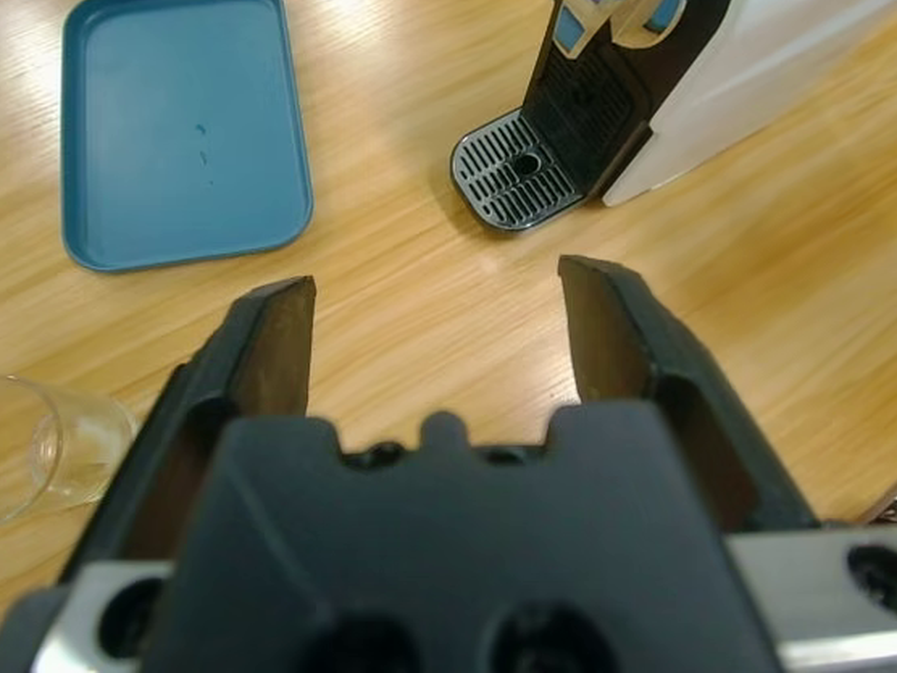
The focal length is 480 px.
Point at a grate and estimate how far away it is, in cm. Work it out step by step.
Location: (513, 181)
Edge pixels: (478, 129), (540, 222)
Size in pixels = sqrt((540 - 478)^2 + (222 - 129)^2) = 112 px
Physical size ≈ 8.0 cm
Depth = focal length * physical size / size in pixels = 480 * 8.0 / 112 = 34.3 cm
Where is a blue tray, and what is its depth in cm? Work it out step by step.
Location: (184, 165)
Edge pixels: (61, 138), (299, 105)
Size in pixels = sqrt((299 - 61)^2 + (138 - 105)^2) = 240 px
Physical size ≈ 17.1 cm
Depth = focal length * physical size / size in pixels = 480 * 17.1 / 240 = 34.2 cm
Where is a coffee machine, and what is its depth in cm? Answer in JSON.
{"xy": [704, 10], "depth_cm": 18.9}
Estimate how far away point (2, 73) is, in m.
0.359
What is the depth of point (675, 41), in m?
0.209
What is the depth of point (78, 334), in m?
0.318
